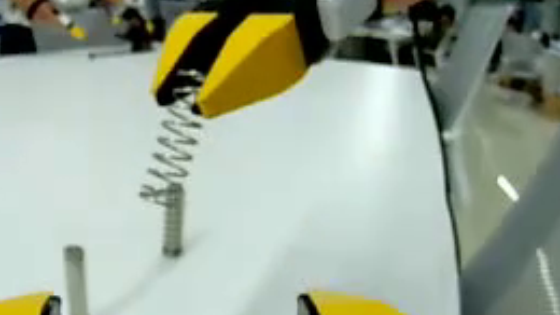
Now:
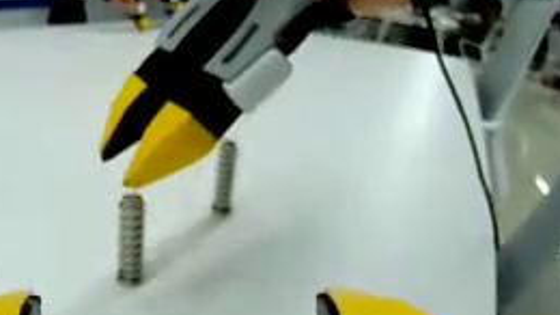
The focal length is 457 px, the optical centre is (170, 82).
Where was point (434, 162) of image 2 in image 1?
[391, 179]
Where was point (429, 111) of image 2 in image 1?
[389, 122]
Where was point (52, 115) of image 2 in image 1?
[3, 152]
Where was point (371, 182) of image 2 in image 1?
[328, 204]
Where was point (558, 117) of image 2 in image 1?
[518, 117]
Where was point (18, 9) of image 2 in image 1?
out of view
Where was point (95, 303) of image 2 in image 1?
out of view
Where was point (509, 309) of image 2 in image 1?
out of view
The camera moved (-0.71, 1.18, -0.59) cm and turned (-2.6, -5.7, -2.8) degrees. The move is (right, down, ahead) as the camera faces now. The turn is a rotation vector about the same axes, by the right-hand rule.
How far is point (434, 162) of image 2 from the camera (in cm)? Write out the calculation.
Match in image 1: (391, 179)
Lens distortion: too large to triangulate
Depth ≈ 46.2 cm
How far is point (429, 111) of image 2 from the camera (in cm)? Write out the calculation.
Match in image 1: (389, 122)
Lens distortion: too large to triangulate
Depth ≈ 69.0 cm
